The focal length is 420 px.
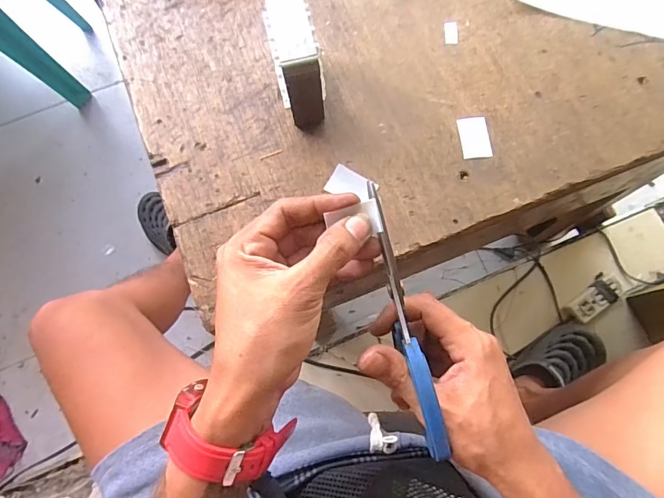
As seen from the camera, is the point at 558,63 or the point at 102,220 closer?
the point at 558,63

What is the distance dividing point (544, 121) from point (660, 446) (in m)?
0.272

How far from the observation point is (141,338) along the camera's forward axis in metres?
0.488

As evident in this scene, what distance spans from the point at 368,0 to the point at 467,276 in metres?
0.702

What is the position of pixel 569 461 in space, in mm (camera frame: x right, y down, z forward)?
(205, 183, 358)

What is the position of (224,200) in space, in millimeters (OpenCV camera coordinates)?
(-85, -39, 338)

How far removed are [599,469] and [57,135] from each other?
4.047ft

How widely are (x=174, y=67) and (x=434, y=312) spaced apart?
0.981ft

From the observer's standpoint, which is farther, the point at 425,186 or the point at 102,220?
the point at 102,220

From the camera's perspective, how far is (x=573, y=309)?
76.1cm

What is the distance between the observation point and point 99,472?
42.5cm

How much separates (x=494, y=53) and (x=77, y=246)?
1.010 metres

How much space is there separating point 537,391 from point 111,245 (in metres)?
0.958

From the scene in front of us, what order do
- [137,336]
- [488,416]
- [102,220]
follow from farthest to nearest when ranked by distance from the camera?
1. [102,220]
2. [137,336]
3. [488,416]

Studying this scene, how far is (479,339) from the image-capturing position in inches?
10.82

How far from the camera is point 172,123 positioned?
1.167 feet

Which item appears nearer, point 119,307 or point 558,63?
point 558,63

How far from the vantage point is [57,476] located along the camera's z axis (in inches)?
30.63

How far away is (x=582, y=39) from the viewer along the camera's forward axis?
0.360 m

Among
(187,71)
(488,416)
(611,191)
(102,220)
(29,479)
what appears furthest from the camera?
(102,220)

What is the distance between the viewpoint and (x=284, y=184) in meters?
0.338

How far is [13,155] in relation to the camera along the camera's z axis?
40.96 inches

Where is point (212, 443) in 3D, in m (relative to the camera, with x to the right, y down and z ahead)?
(-0.065, 0.107, 0.233)
